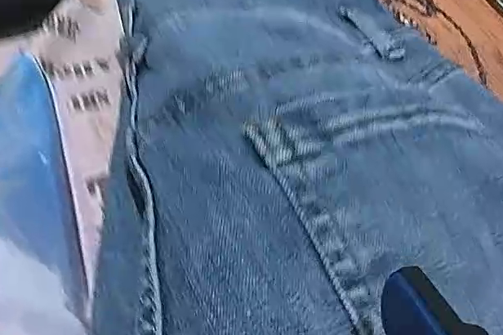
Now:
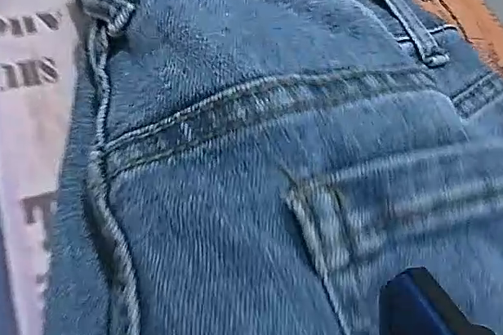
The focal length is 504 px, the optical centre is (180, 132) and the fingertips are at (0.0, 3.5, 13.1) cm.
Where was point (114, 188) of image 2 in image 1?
[141, 151]
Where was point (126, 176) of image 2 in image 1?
[149, 142]
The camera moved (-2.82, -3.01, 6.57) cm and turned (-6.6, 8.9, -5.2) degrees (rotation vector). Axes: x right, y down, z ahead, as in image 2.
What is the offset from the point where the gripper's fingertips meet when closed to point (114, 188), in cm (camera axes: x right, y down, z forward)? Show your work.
In image 1: (141, 151)
Lens distortion: small
With the camera's turn undone = (141, 151) rotated by (6.6, -8.9, 5.2) degrees = (61, 85)
Disparity in y = 85 - 188 = -103 px
Pixels from centre = 85 - 132 = -47 px
Depth = (focal length · move down - pixels from centre · move ahead) / disparity = (504 · (-3.01) - (-47) · 6.57) / (-103) = (-1517.04 - (-308.79)) / (-103) = -1208.25 / (-103) = 11.7 cm
Right of the camera = (x - centre x) · depth / focal length = (114 - 180) · 11.7 / 504 = -1.5 cm
Down from the camera = (y - centre y) · depth / focal length = (188 - 132) · 11.7 / 504 = 1.3 cm
From the fingertips = (right, down, depth) - fingertips = (-1.5, 1.3, 11.7) - (0.0, 3.5, 13.1) = (-1.5, -2.2, -1.4) cm
Would closing now pinch that exact spot? no
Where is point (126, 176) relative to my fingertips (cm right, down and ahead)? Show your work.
In image 1: (149, 142)
Lens distortion: small
With the camera's turn undone = (149, 142) rotated by (6.6, -8.9, 5.2) degrees = (71, 77)
Disparity in y = 77 - 176 = -99 px
Pixels from centre = 77 - 132 = -55 px
Depth = (focal length · move down - pixels from centre · move ahead) / disparity = (504 · (-3.01) - (-55) · 6.57) / (-99) = (-1517.04 - (-361.35)) / (-99) = -1155.69 / (-99) = 11.7 cm
Right of the camera = (x - centre x) · depth / focal length = (126 - 180) · 11.7 / 504 = -1.3 cm
Down from the camera = (y - centre y) · depth / focal length = (176 - 132) · 11.7 / 504 = 1.0 cm
From the fingertips = (right, down, depth) - fingertips = (-1.3, 1.0, 11.7) - (0.0, 3.5, 13.1) = (-1.3, -2.5, -1.4) cm
Would closing now pinch that exact spot? no
